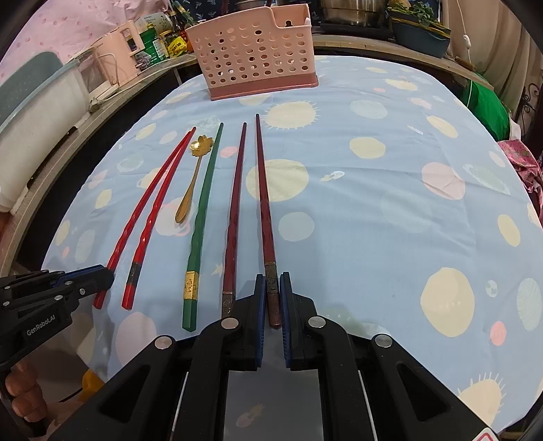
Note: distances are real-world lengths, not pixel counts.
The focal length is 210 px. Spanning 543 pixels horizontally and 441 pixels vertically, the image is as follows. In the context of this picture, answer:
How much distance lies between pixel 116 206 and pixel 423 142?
356 mm

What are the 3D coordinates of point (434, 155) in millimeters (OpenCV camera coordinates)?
(163, -67, 164)

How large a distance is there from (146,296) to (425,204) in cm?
22.7

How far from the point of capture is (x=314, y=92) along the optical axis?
26.6 centimetres

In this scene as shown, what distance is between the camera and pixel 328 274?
0.412 feet

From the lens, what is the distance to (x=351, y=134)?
198mm

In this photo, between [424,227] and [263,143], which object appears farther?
[263,143]

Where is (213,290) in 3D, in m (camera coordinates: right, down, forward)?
(-0.038, 0.045, 0.133)

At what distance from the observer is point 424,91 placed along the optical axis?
0.842 ft

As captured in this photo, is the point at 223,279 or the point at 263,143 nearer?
the point at 223,279

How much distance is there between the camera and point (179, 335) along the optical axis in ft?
0.384

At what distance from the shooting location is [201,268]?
0.144 meters

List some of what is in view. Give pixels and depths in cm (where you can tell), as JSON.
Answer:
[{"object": "wooden counter", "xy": [359, 42]}, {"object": "table", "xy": [376, 210], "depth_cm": 14.4}, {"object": "pink utensil basket", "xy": [255, 50], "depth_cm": 24.6}, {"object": "pink appliance", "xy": [115, 53]}]

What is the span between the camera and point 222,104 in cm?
30.1

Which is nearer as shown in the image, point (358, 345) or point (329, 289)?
point (358, 345)

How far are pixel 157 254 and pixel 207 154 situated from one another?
122 mm

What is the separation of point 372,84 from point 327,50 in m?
0.343

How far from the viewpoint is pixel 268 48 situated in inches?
9.54
